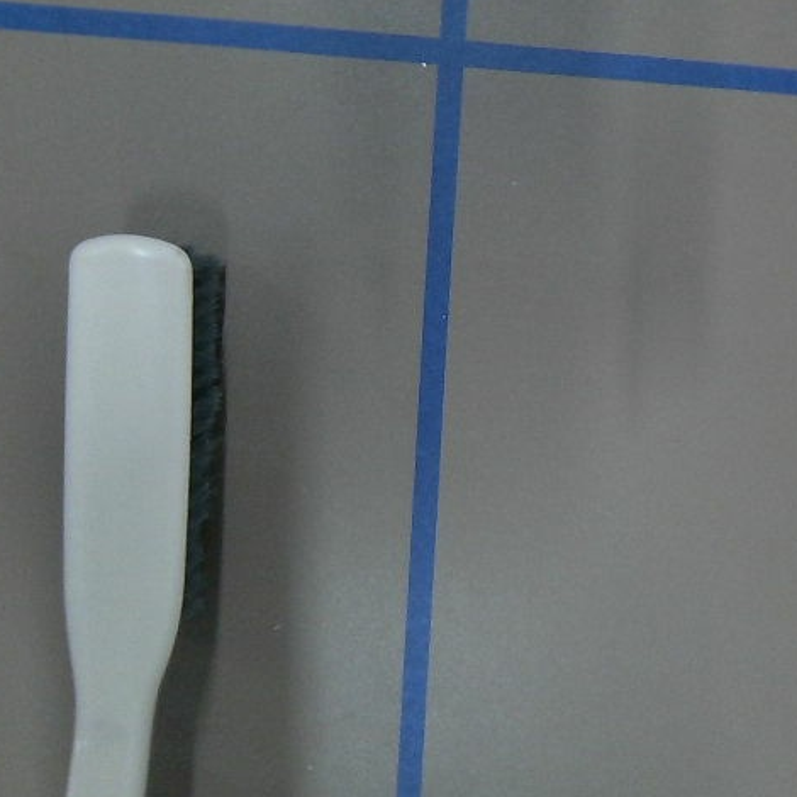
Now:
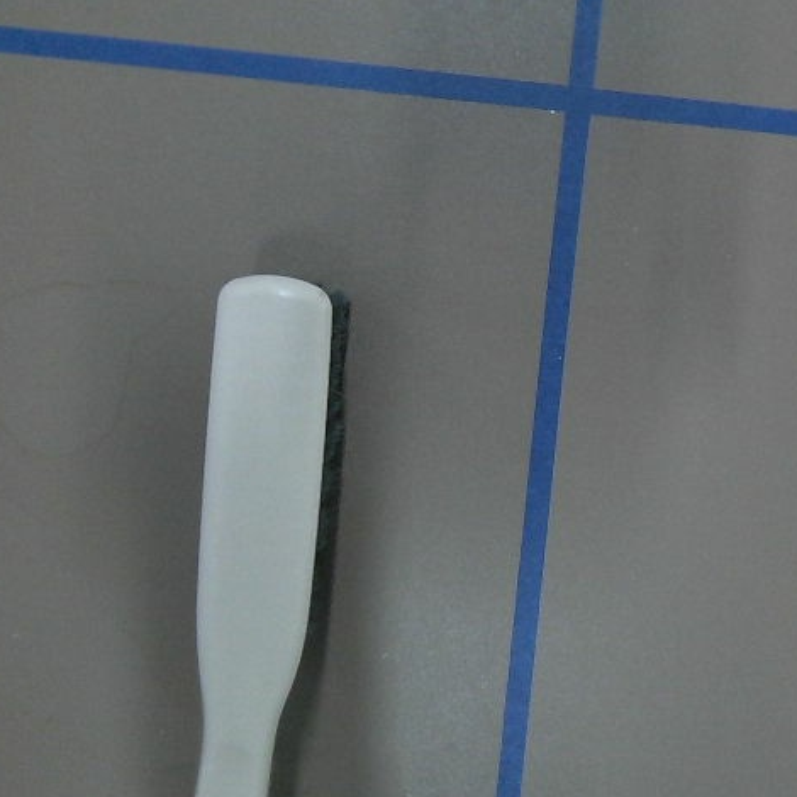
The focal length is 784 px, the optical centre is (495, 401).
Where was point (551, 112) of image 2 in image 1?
[423, 65]
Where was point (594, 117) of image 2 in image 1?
[467, 69]
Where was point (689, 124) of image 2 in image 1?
[563, 75]
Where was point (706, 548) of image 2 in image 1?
[599, 502]
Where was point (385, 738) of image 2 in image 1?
[284, 710]
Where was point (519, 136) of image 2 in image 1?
[391, 91]
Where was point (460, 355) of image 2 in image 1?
[341, 317]
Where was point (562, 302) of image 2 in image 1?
[443, 260]
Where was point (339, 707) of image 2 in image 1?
[235, 682]
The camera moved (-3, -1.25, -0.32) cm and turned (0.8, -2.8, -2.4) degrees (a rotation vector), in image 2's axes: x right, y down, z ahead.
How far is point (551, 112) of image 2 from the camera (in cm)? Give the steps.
Same point in image 1: (423, 65)
Lens distortion: small
Without the rotation = (423, 65) rotated by (-0.8, 2.8, 2.4) degrees = (476, 77)
Shift in x = 476 - 551 = -75 px
Pixels from centre = 476 - 495 = -19 px
Depth = (focal length × move right - pixels from centre × move ahead) / shift = (784 × (-3) - (-19) × (-0.32)) / (-75) = (-2352 - 6.08) / (-75) = -2358.08 / (-75) = 31.4 cm
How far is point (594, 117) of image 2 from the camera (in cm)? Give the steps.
Same point in image 1: (467, 69)
Lens distortion: small
Without the rotation = (467, 69) rotated by (-0.8, 2.8, 2.4) degrees = (519, 82)
Shift in x = 519 - 594 = -75 px
Pixels from centre = 519 - 495 = 24 px
Depth = (focal length × move right - pixels from centre × move ahead) / shift = (784 × (-3) - 24 × (-0.32)) / (-75) = (-2352 - (-7.68)) / (-75) = -2344.32 / (-75) = 31.3 cm
